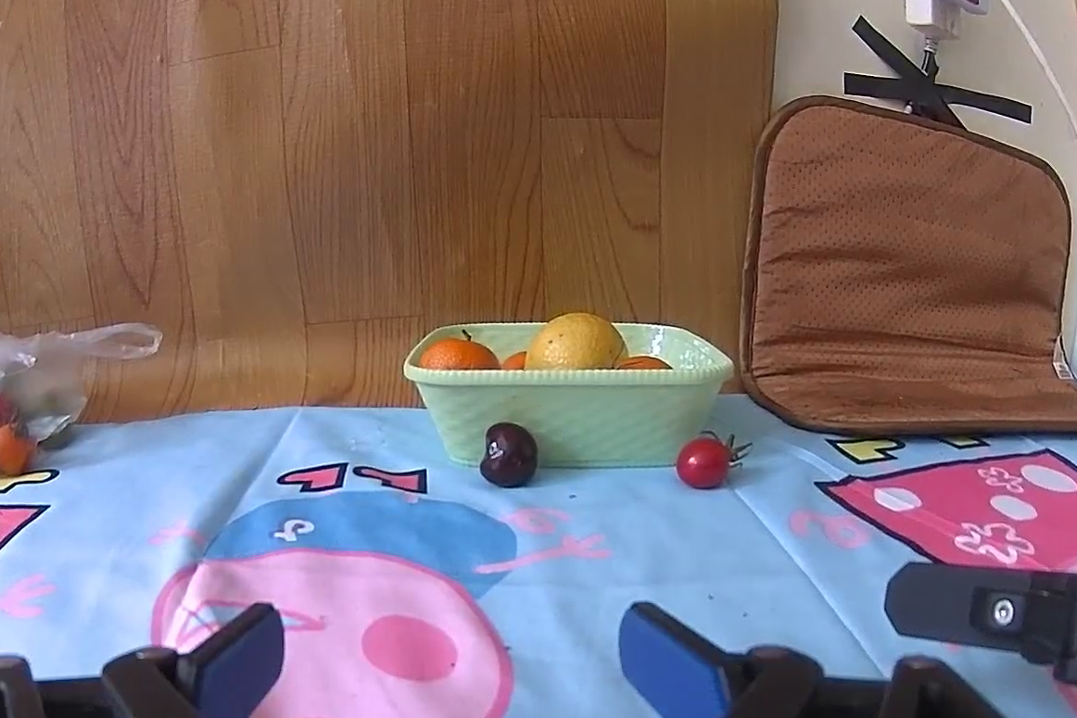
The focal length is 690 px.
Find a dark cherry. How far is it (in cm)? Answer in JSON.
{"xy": [507, 455], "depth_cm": 32.4}
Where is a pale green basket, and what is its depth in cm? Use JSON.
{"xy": [575, 411], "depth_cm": 33.4}
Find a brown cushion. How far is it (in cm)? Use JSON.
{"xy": [908, 282], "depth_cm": 47.0}
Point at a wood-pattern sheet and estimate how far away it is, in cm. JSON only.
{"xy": [315, 124], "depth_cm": 43.3}
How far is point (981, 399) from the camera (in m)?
0.41
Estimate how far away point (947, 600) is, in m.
0.13
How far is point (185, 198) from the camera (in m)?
0.46
